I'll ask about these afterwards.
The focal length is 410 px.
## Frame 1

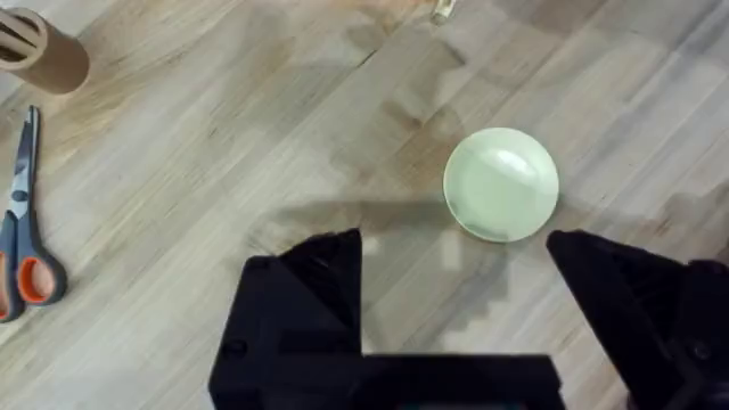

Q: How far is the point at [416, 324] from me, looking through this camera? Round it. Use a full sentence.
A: From the lens, the point at [416, 324] is about 40cm away.
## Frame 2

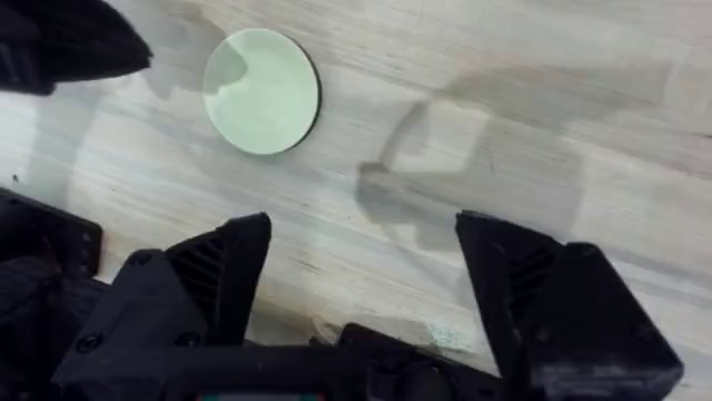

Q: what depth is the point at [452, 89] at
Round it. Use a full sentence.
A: Looking through the camera, the point at [452, 89] is about 36cm away.
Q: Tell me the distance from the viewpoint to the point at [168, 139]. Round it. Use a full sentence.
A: From the lens, the point at [168, 139] is about 42cm away.
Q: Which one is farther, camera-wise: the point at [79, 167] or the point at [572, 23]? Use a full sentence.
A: Measured from the camera, the farther of the point at [79, 167] and the point at [572, 23] is the point at [79, 167].
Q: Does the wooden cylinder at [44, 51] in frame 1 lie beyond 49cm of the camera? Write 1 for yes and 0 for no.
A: 0
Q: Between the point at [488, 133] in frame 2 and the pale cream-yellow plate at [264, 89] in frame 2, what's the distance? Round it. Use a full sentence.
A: The distance separating the point at [488, 133] in frame 2 and the pale cream-yellow plate at [264, 89] in frame 2 is roughly 21cm.
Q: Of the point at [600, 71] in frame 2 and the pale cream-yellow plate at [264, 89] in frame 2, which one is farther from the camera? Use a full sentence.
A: Of the pale cream-yellow plate at [264, 89] in frame 2 and the point at [600, 71] in frame 2, the more distant from the viewpoint is the pale cream-yellow plate at [264, 89] in frame 2.
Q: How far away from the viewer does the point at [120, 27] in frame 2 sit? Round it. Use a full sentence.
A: Looking through the camera, the point at [120, 27] in frame 2 is about 27cm away.
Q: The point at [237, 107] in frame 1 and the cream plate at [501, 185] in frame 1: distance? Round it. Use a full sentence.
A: As the crow flies, the point at [237, 107] in frame 1 to the cream plate at [501, 185] in frame 1 is 28cm.
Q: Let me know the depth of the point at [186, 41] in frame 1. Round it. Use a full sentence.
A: The point at [186, 41] in frame 1 has a depth from the camera of 43cm.
